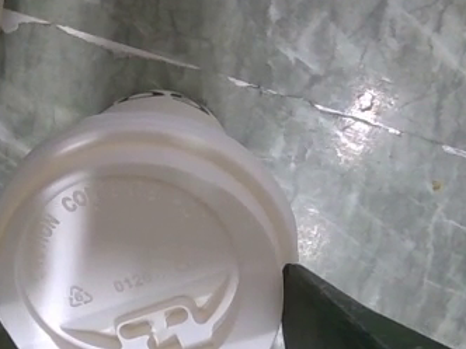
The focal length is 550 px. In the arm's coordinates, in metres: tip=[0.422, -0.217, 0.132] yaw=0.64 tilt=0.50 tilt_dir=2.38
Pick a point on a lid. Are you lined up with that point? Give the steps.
Lid: at (145, 237)
Where the gripper would land: (139, 274)
Gap right in the image ≈ 0.002 m
Gap up in the image ≈ 0.012 m
Image right, in the arm's axes = (cos(yaw), sin(yaw)) = (cos(0.64), sin(0.64)) = (0.802, 0.597)
Image up, in the arm's axes = (-sin(yaw), cos(yaw)) = (-0.597, 0.802)
Move = gap right × image right + gap up × image up = 0.002 × (0.802, 0.597) + 0.012 × (-0.597, 0.802) = (-0.006, 0.011) m
Target = tip + move = (0.422, -0.217) + (-0.006, 0.011) = (0.416, -0.206) m
Distance to move = √((-0.006)² + 0.011²) = 0.013 m
Lined up (within 0.02 m)? 0.013 < 0.02, so yes
